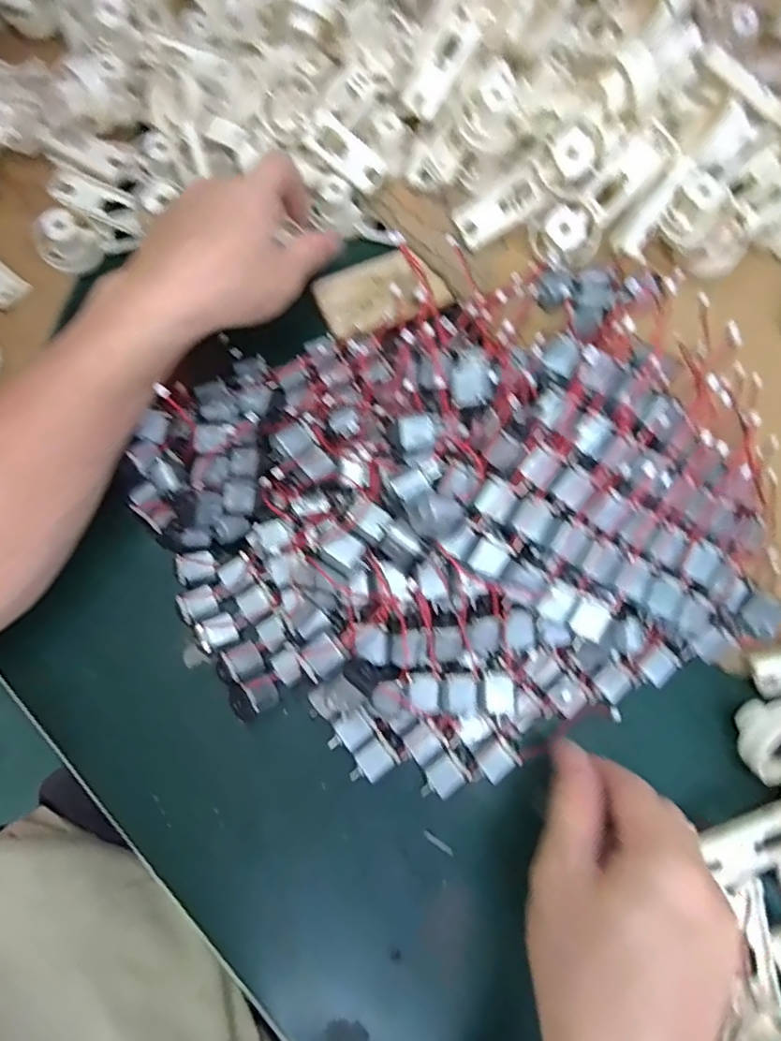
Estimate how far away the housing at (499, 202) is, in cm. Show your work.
Endpoints: (459, 239), (538, 180)
Actual size ≈ 6.2 cm
Size in pixels = √((538 − 459)² + (239 − 180)²) = 99 px
Focal length ≈ 580 px
Depth = focal length × actual size ÷ size in pixels = 580 × 6.2 ÷ 99 = 36.3 cm
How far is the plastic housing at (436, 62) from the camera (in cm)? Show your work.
Endpoints: (472, 11), (409, 114)
Actual size ≈ 7.4 cm
Size in pixels = √((472 − 409)² + (114 − 11)²) = 121 px
Depth = focal length × actual size ÷ size in pixels = 580 × 7.4 ÷ 121 = 35.5 cm
